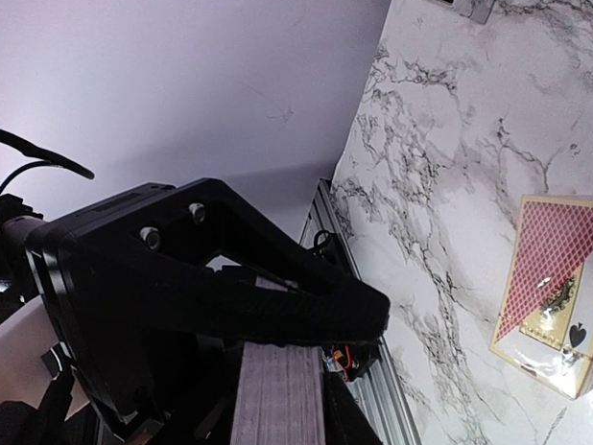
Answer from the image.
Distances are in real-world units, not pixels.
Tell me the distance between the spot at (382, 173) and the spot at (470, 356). About 0.215 metres
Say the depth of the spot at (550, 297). About 0.126 metres
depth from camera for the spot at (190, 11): About 0.351 metres
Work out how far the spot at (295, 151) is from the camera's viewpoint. About 0.515 metres
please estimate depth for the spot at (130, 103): About 0.411 metres
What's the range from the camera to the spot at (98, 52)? About 0.352 metres
